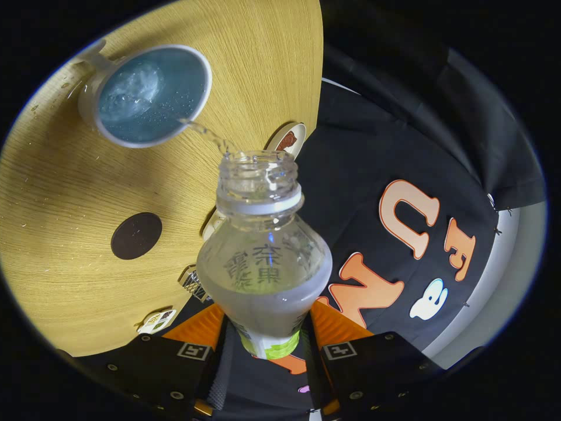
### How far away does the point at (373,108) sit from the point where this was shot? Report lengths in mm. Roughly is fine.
776 millimetres

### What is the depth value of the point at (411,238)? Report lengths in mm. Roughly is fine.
613 millimetres

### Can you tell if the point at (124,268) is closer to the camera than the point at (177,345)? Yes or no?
no

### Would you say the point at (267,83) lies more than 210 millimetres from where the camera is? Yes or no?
yes

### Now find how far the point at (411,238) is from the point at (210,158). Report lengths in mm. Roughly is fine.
739 millimetres

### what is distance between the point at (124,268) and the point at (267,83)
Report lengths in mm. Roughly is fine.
478 millimetres

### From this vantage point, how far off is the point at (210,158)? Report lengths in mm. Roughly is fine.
314 millimetres

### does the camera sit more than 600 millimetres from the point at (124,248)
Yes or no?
no

